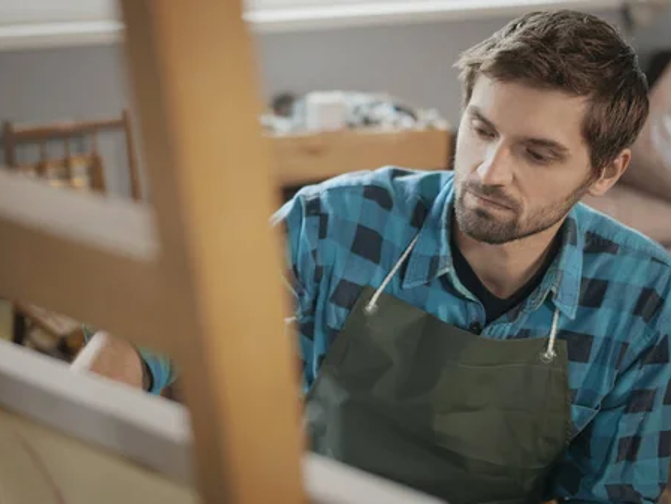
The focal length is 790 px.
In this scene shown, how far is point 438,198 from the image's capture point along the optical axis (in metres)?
1.10

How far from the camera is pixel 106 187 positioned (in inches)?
108

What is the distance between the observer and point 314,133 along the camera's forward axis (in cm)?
246

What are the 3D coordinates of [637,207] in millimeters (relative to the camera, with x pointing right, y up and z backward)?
(960, 143, -2490)

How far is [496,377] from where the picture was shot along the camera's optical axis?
102 cm

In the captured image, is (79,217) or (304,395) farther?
(304,395)

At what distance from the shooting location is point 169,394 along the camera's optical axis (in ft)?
3.38

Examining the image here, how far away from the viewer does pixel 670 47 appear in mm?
3253

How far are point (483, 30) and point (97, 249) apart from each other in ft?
9.81

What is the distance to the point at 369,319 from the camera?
3.42 feet

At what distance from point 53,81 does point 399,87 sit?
1263mm

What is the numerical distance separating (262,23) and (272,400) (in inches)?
100

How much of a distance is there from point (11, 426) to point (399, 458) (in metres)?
0.59

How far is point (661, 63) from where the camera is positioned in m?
3.21

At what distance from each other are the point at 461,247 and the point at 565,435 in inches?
11.5

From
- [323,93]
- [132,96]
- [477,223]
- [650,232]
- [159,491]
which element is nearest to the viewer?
[132,96]

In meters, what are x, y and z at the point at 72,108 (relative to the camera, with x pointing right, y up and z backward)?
(-0.88, 0.48, -2.63)

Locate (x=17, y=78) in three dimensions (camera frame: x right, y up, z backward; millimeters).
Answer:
(-1019, 555, -2532)

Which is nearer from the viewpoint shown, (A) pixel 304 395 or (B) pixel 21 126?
(A) pixel 304 395

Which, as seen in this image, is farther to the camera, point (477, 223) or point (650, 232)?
point (650, 232)

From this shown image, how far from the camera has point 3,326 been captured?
2519mm

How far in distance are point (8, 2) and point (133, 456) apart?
2.48 metres

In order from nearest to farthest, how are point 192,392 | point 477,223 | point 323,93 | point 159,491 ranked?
point 192,392
point 159,491
point 477,223
point 323,93
